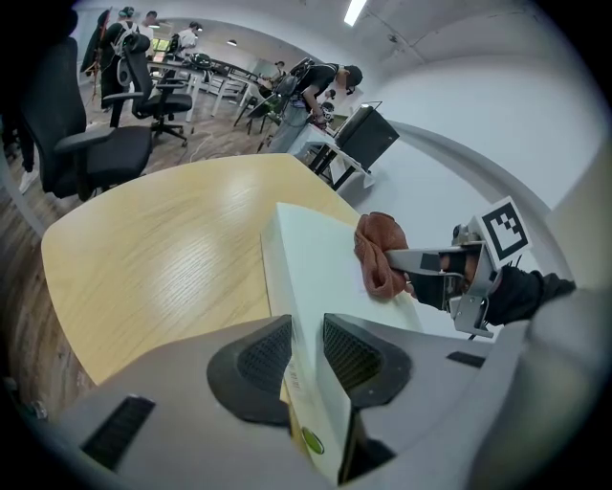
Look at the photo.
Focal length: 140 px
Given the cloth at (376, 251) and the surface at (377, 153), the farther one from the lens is the surface at (377, 153).
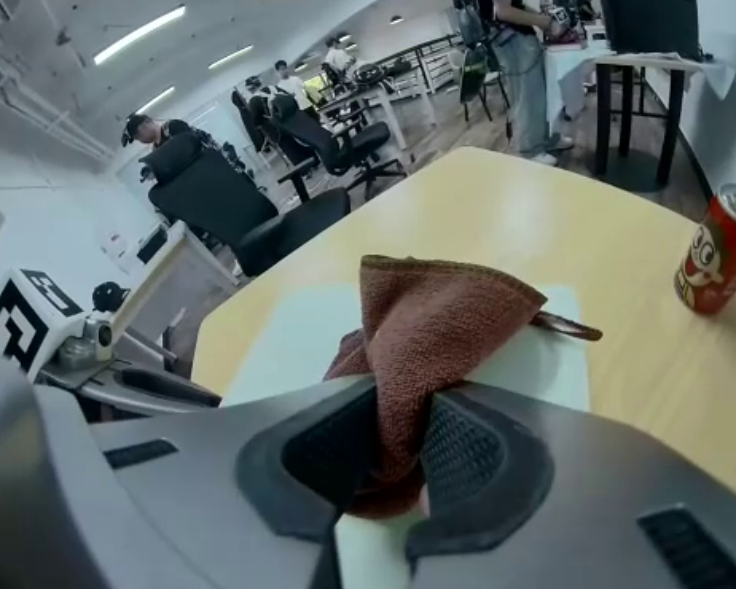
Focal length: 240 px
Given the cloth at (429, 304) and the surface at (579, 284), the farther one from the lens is the surface at (579, 284).
